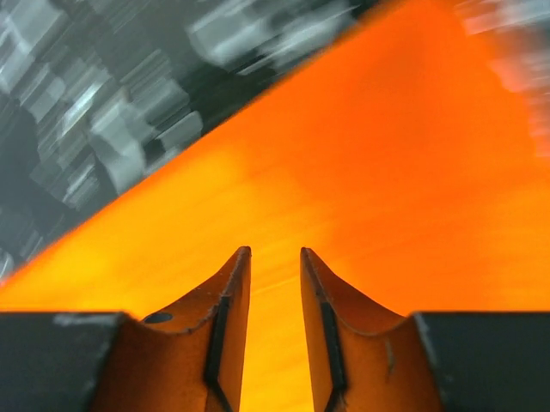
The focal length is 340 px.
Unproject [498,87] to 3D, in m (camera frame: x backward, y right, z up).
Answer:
(-0.129, 0.085, 0.048)

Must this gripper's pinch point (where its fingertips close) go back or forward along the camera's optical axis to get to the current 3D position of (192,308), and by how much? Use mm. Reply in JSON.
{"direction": "back", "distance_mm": 68}

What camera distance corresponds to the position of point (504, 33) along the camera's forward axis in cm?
12.4

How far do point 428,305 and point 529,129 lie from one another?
9.6 cm

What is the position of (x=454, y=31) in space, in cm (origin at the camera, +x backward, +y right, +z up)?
(-12.5, 6.6, 6.7)

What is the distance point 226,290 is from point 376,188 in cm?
9.4

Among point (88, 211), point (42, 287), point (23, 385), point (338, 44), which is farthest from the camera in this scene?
point (42, 287)

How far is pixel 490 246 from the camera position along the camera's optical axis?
6.10 inches

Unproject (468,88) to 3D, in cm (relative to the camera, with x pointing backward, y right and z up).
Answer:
(-13.1, 7.5, 4.8)

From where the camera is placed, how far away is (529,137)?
0.435 feet

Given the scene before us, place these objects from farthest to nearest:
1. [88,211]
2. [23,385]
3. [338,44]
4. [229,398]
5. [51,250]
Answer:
[51,250] > [88,211] > [338,44] > [229,398] > [23,385]

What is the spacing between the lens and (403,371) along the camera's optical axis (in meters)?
0.037

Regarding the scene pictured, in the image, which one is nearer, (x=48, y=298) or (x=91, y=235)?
(x=91, y=235)

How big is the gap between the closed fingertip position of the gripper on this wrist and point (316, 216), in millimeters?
36

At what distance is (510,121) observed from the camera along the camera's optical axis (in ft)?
0.434

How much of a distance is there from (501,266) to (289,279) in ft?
0.367

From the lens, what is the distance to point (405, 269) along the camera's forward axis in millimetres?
172

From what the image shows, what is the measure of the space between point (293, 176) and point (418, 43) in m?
0.077

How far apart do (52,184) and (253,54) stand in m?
0.178

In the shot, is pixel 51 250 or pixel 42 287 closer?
pixel 51 250

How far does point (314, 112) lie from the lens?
5.94 inches

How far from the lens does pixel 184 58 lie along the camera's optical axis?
6.75 inches

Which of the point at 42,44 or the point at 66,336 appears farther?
the point at 42,44

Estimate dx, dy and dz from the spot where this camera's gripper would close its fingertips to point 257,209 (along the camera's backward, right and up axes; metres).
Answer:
(-0.039, -0.010, 0.020)

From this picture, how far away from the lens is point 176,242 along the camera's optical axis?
0.737ft

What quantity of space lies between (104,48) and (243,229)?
0.126m

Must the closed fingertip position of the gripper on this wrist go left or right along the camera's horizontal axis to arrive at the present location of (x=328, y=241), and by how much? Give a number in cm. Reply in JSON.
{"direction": "right", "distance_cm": 2.8}
